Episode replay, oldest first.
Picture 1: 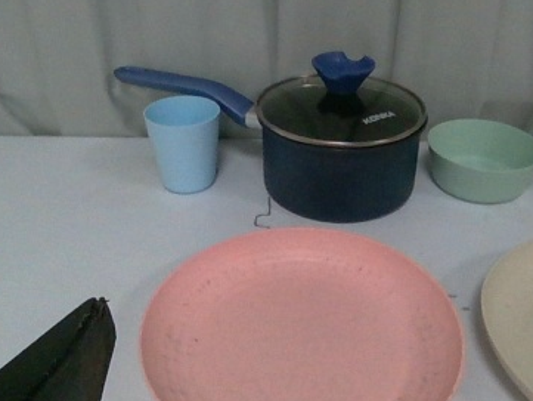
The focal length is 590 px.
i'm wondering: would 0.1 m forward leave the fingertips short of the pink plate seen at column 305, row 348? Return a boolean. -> true
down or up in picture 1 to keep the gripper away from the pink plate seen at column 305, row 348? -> up
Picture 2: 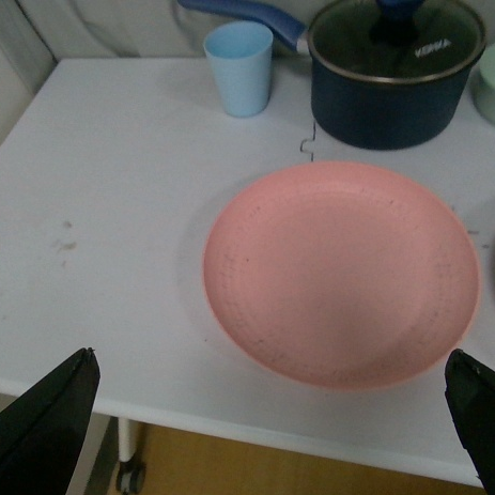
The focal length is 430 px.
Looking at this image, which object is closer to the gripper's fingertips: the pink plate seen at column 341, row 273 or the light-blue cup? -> the pink plate
